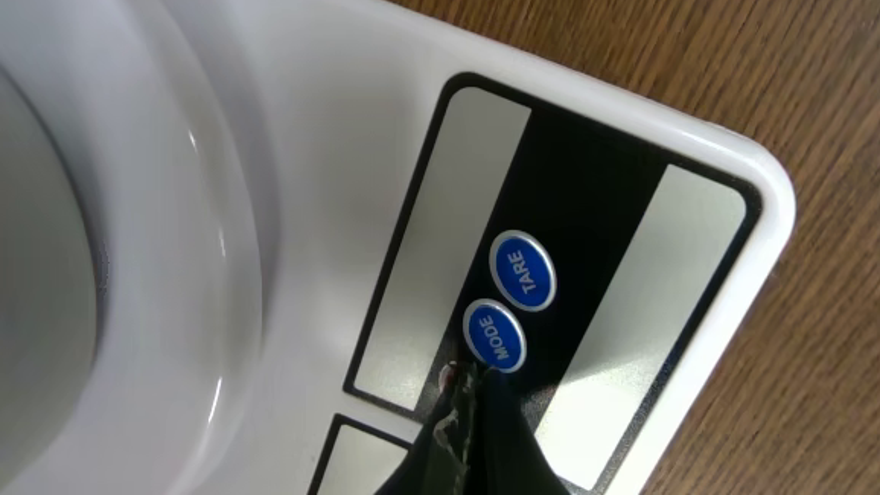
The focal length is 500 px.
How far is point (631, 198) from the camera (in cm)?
8.2
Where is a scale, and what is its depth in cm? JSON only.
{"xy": [315, 145], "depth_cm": 9.2}
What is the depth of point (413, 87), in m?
0.086
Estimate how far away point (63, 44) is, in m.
0.084
